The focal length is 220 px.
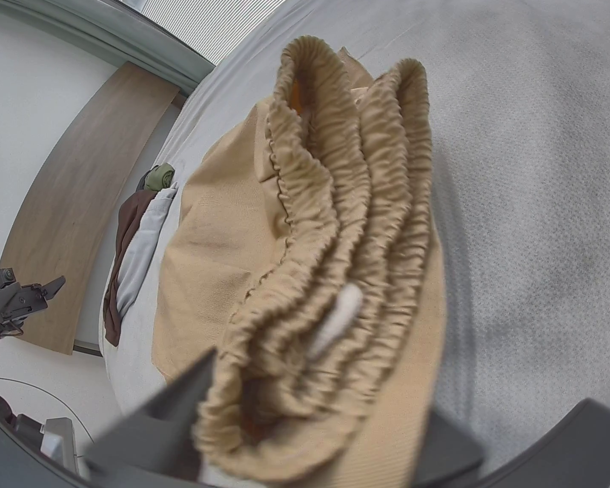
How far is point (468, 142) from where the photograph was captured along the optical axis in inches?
3.27

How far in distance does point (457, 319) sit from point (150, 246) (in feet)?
1.521

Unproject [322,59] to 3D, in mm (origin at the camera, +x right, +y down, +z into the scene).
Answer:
(8, -68, 67)

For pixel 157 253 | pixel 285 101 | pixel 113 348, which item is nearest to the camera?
pixel 285 101

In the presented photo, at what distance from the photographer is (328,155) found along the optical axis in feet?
0.254

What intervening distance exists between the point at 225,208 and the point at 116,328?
473 millimetres

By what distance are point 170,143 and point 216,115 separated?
1.505 ft

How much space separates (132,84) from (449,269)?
152.2cm

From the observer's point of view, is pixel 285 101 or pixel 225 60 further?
pixel 225 60

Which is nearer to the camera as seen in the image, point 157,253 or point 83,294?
point 157,253

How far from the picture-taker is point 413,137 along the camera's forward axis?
7.6cm

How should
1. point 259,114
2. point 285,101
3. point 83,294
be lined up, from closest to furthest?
point 285,101 < point 259,114 < point 83,294

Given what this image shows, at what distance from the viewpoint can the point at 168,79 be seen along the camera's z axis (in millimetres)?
949

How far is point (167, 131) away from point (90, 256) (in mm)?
755

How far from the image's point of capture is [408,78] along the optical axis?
0.231 feet

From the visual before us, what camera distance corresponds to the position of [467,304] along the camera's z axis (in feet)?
0.229

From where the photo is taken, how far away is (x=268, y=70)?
0.939 ft

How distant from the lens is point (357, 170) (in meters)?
0.076

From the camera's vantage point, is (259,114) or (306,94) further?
(259,114)

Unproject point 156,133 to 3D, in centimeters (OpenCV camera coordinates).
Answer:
(-77.5, -57.6, 92.4)

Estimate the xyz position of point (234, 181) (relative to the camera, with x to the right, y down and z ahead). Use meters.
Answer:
(-0.052, -0.046, 0.154)

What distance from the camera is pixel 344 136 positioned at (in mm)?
74

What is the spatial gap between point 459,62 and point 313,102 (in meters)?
0.105
